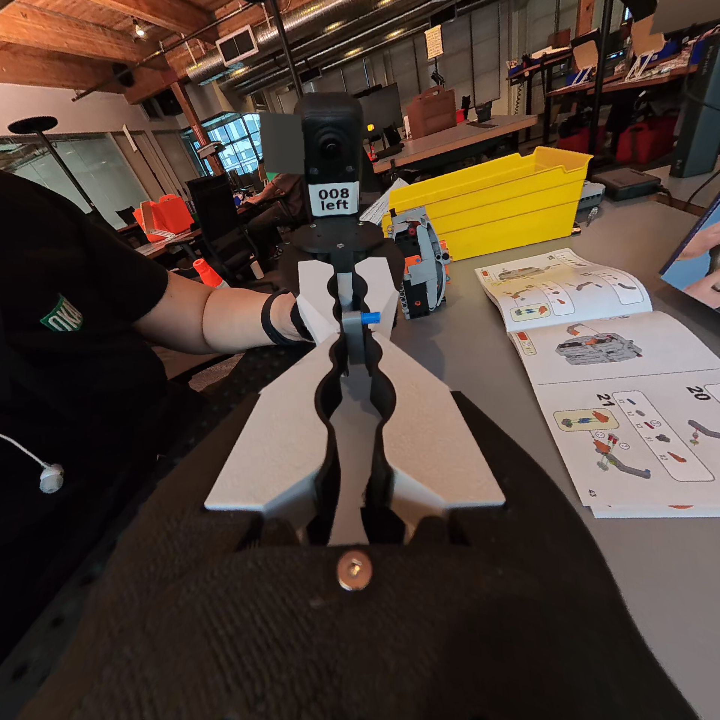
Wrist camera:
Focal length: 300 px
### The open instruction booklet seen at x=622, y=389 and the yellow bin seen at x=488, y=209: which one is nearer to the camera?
the open instruction booklet

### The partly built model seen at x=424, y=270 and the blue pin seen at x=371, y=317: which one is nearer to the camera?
the blue pin

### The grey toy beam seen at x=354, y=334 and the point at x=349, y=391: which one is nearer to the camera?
the grey toy beam seen at x=354, y=334

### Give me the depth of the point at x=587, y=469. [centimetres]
The camera is 18.6cm from the point at x=587, y=469.

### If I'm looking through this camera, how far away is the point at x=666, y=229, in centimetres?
Roughly 39.2cm from the viewpoint.

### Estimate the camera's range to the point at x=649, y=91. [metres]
Close to 2.240m.

